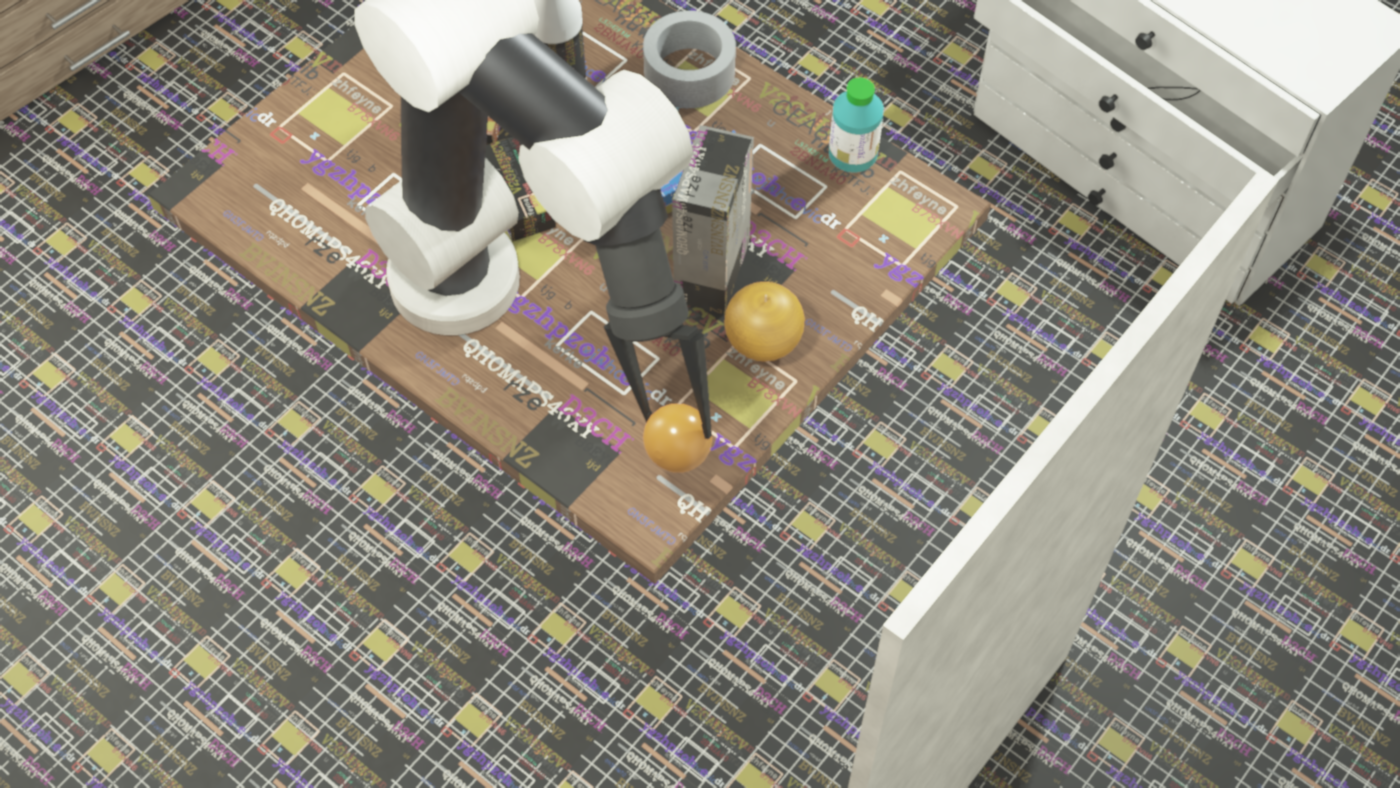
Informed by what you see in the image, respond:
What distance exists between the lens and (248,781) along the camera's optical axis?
2630 millimetres

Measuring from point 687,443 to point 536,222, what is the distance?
38.4 centimetres

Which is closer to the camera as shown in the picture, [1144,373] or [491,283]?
[1144,373]

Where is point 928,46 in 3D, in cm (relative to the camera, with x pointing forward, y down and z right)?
(335.1, -63.6, 41.8)

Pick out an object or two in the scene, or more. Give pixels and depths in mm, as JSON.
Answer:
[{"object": "box", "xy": [712, 217], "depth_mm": 1831}]

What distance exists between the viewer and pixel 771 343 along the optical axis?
1.890 metres

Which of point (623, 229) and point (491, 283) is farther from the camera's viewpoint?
point (491, 283)

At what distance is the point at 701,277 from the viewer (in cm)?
192.7

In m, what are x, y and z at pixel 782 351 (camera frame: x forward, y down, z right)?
(1.904, -0.044, 0.086)

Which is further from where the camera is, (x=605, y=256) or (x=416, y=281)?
(x=416, y=281)

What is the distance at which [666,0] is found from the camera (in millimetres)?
3408

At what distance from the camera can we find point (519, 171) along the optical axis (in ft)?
6.652

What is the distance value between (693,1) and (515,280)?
1.576 m

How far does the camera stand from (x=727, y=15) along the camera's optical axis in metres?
3.389

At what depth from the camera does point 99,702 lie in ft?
8.830

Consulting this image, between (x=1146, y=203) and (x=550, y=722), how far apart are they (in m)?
1.305

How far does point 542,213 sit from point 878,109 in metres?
0.386

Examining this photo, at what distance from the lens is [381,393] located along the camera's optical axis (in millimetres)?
2966
